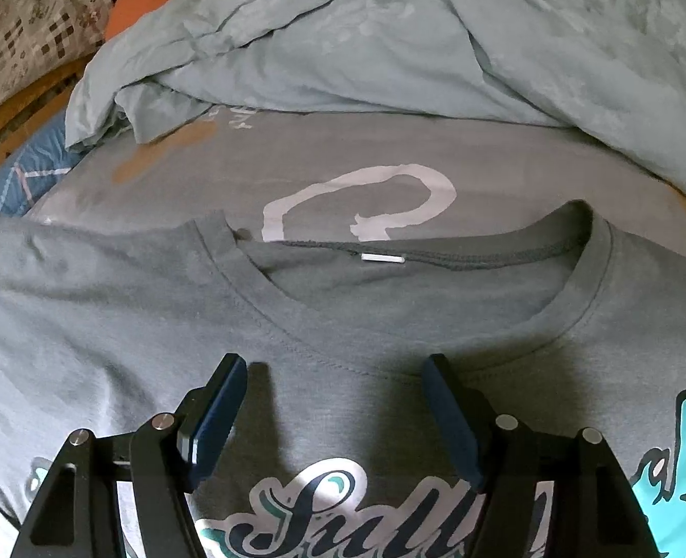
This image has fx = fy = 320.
**Question:** How far does the camera sit from the point at (519,202)?
**Answer:** Roughly 170 mm.

**Question:** how far past the point at (139,333) is the point at (246,46), depth-wise
**Answer:** It's 179 mm deeper.

**Question:** Estimate the distance from the camera to the point at (387,167).
**Answer:** I'd estimate 213 mm.

**Question:** Depth of the point at (447,269) minus depth of the point at (184,461)?
**Answer:** Estimated 79 mm.

**Question:** what is distance of the point at (227,24) to the camera
**Answer:** It's about 312 mm away.

**Question:** Distance, the point at (519,202) to the point at (447,269)?
**Answer:** They're about 80 mm apart.

